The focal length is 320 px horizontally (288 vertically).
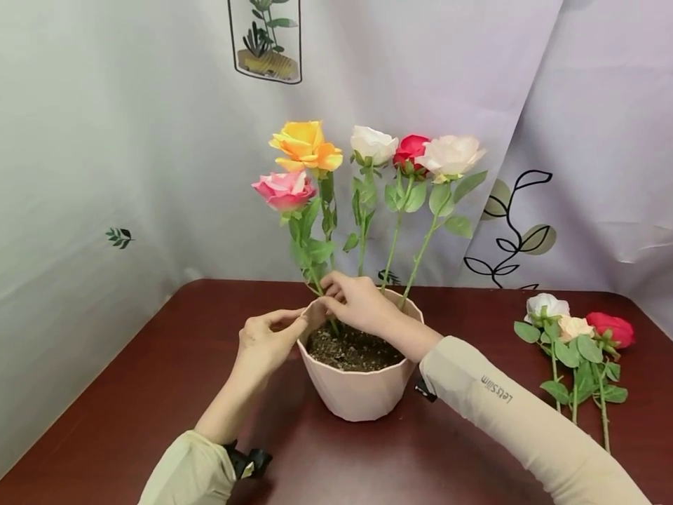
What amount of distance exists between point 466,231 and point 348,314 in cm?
21.2

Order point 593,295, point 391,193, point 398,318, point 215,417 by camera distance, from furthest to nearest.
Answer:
point 593,295, point 391,193, point 398,318, point 215,417

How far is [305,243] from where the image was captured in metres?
0.435

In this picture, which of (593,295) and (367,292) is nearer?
(367,292)

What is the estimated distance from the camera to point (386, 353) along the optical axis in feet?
1.454

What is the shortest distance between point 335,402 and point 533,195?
20.62 inches

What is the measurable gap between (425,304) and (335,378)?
37.8cm

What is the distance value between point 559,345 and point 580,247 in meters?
0.228

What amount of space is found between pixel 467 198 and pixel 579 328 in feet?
1.064

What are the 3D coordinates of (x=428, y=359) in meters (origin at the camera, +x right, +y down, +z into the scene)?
(0.096, 0.125, 0.329)

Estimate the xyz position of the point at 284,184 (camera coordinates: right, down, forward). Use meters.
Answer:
(-0.060, -0.088, 0.388)

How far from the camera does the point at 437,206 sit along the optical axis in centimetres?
42.7

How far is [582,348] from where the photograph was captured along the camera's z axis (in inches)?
19.49

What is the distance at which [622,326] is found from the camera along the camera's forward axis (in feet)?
1.637

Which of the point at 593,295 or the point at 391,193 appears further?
the point at 593,295

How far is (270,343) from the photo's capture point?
385 millimetres

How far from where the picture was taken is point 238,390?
1.140 feet

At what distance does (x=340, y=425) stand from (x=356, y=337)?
135mm

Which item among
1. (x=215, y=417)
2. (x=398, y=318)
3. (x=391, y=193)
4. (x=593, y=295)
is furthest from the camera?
(x=593, y=295)

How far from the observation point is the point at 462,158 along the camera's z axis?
0.387m

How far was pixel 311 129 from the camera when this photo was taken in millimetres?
399

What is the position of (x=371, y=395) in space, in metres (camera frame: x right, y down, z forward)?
(0.043, 0.191, 0.386)
